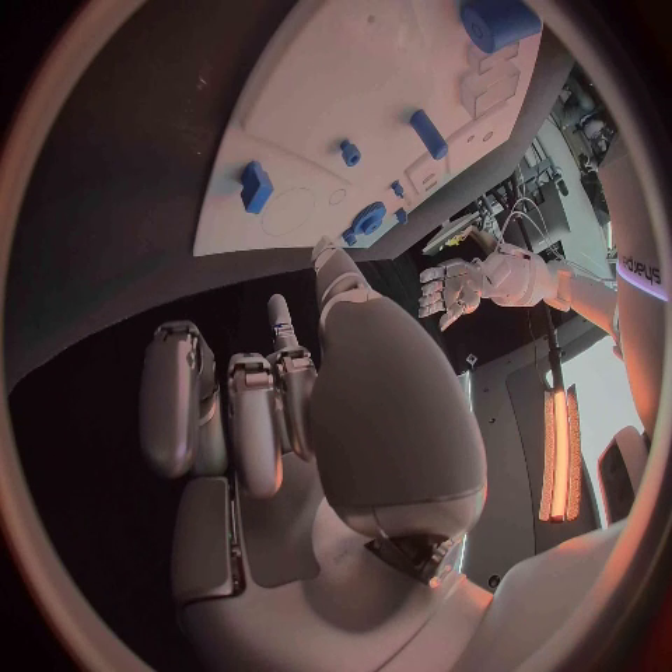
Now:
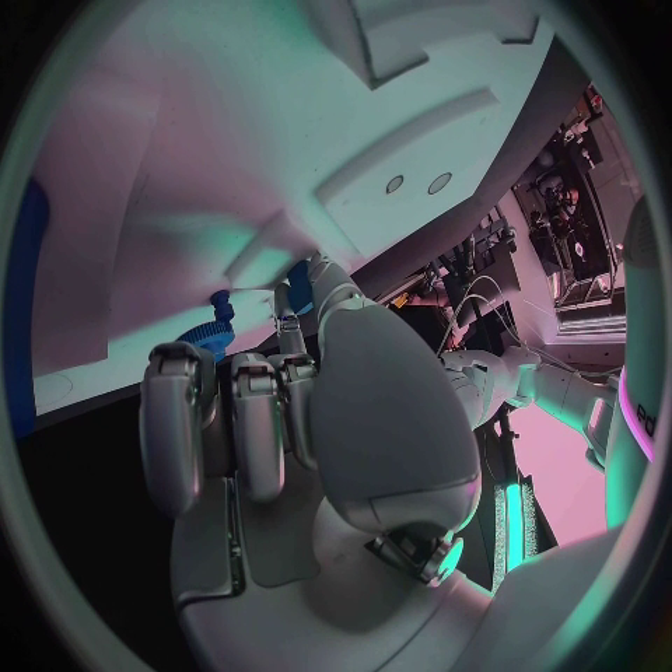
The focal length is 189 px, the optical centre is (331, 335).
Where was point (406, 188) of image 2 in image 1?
[473, 140]
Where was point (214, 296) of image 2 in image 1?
[396, 181]
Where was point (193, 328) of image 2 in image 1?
[374, 201]
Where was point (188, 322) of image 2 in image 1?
[376, 195]
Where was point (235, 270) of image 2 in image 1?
[412, 168]
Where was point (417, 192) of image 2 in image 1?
[477, 142]
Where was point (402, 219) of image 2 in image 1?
[470, 154]
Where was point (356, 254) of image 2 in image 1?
[446, 173]
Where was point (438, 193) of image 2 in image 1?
[487, 141]
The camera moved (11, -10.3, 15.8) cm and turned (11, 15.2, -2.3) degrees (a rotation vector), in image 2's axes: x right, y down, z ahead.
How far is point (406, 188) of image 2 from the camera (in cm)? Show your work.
Match in image 1: (473, 140)
Lens distortion: too large to triangulate
Depth ≈ 10.1 cm
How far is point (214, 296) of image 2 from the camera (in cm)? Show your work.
Match in image 1: (396, 181)
Lens distortion: too large to triangulate
Depth ≈ 11.2 cm
